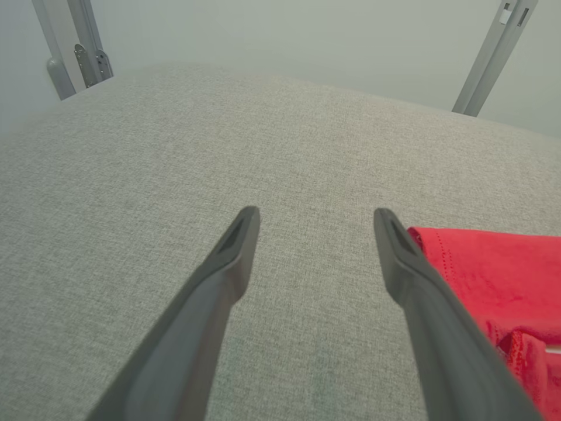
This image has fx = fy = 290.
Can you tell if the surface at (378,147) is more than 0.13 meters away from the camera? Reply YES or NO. YES
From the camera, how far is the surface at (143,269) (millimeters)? 186 millimeters
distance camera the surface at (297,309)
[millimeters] 170 millimeters
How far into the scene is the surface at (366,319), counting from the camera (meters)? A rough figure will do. 0.17 meters
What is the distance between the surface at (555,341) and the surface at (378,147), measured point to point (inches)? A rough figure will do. 8 inches
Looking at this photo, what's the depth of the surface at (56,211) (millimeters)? 215 millimeters
